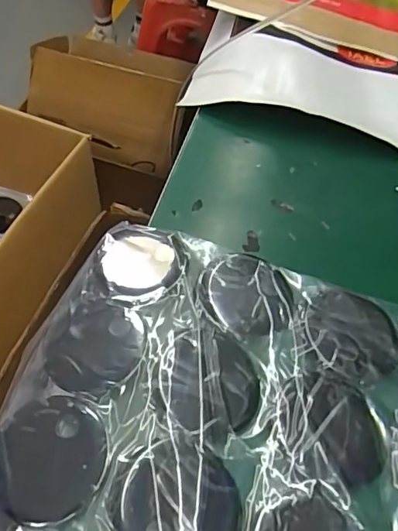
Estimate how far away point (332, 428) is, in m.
0.319
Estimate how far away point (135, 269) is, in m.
0.382
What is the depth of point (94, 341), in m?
0.337
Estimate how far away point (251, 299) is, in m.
0.379
